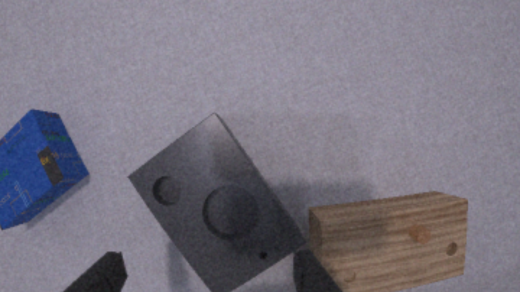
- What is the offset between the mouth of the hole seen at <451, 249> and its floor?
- about 6 mm
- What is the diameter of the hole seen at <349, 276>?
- about 7 mm
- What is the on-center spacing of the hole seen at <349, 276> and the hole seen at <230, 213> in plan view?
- about 74 mm
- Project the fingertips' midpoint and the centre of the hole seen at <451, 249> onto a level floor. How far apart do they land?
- about 138 mm
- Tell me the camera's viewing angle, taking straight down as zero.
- about 1 degree
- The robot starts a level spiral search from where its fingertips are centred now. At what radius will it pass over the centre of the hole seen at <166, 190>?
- about 37 mm
